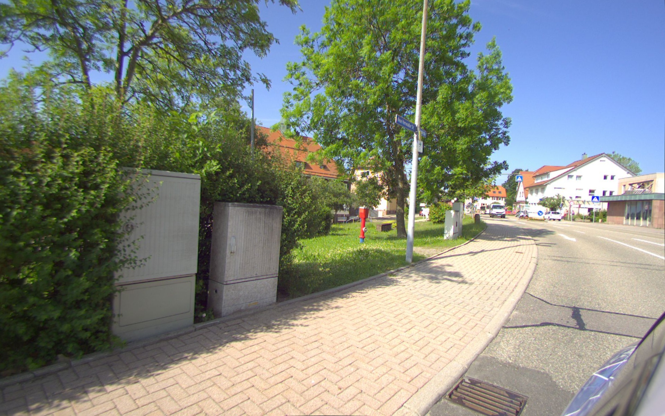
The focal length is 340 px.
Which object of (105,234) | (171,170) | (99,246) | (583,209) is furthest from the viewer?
(583,209)

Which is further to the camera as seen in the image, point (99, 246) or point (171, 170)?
point (171, 170)

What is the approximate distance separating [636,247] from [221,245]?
16.1 m

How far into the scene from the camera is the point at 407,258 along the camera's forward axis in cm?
781

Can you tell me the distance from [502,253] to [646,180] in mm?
58666

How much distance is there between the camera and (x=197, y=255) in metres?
4.48

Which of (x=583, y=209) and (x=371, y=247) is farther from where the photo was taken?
(x=583, y=209)

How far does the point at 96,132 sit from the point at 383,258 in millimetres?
5997

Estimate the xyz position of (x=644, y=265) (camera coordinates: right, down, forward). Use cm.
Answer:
(828, 154, 899)

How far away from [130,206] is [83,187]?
37 cm

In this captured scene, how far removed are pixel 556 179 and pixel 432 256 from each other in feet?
239

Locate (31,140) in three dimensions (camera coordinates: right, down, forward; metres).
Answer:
(-2.15, -0.44, 2.49)

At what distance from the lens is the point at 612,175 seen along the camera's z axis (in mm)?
65221

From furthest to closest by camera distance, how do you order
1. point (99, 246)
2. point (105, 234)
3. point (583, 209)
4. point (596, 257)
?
point (583, 209)
point (596, 257)
point (105, 234)
point (99, 246)

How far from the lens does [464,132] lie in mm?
12460

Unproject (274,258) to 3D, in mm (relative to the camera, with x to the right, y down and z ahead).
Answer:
(-1252, 1213, 8034)

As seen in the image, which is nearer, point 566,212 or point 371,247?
point 371,247

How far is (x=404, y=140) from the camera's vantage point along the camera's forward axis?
11.0m

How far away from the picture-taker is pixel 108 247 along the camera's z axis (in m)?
2.86

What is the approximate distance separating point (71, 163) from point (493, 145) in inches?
629

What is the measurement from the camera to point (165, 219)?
323 cm

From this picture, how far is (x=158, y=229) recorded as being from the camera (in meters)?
3.18

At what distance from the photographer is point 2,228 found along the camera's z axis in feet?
7.41
